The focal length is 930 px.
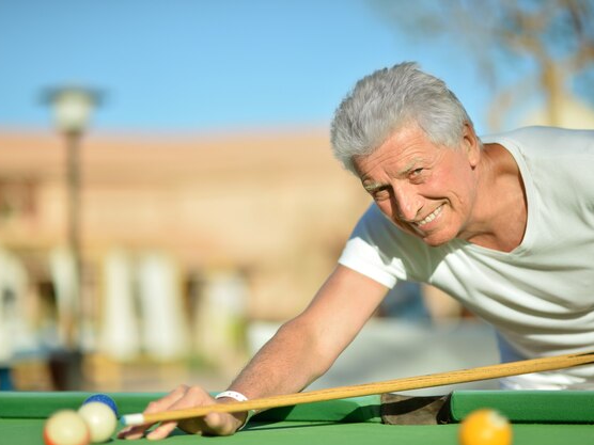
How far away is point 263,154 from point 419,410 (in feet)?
69.3

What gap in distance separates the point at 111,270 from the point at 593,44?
1063 centimetres

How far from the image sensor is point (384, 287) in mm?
2989

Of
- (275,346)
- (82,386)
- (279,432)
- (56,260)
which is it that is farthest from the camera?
(56,260)

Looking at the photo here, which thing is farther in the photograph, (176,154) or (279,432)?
(176,154)

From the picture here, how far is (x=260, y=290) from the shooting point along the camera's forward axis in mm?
20789

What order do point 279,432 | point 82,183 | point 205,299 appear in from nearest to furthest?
point 279,432, point 205,299, point 82,183

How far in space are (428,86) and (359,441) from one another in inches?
40.5

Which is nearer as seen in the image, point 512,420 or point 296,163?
point 512,420

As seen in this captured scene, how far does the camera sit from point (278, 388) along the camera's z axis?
261 centimetres

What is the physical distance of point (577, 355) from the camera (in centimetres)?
277

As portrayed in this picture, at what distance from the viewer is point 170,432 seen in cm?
228

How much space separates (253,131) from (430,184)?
2277cm

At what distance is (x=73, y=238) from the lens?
1051 centimetres

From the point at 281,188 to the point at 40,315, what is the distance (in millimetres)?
7793

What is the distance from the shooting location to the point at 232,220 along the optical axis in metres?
22.9

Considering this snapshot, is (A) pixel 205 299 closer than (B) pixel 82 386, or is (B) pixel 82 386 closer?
(B) pixel 82 386

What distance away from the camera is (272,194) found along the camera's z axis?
22.9 metres

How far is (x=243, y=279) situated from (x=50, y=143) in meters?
6.70

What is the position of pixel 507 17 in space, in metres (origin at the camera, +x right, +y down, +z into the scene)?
(1.58, -1.54, 6.97)

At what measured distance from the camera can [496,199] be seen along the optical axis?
2.80 m

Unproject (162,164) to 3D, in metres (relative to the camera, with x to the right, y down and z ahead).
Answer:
(-3.39, -1.46, 23.36)

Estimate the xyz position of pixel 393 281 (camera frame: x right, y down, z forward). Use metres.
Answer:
(0.31, 0.19, 3.01)
